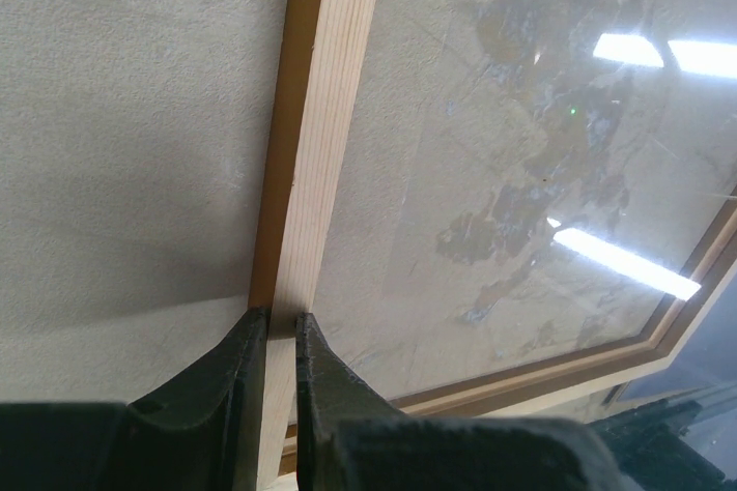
Prompt: What forward advance puts the fingertips level with the wooden strip at [327, 24], in mm?
Response: 39 millimeters

Prompt: Is the wooden strip at [327, 24] located at the right of the gripper, in this picture? (Y/N)
Response: Y

